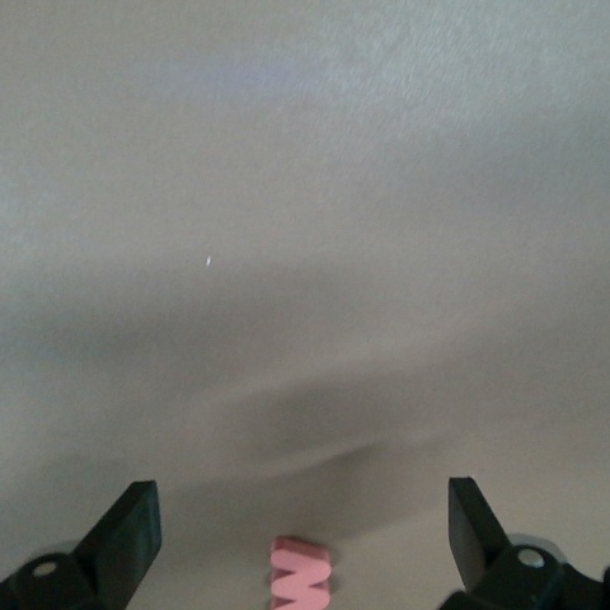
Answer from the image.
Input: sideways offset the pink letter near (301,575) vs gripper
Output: left 0.3 cm
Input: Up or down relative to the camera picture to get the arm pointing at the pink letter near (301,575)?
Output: down
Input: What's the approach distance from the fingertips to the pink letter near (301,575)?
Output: about 2.6 cm
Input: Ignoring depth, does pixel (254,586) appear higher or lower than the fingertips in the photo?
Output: lower
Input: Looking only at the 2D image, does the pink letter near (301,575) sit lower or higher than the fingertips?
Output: lower
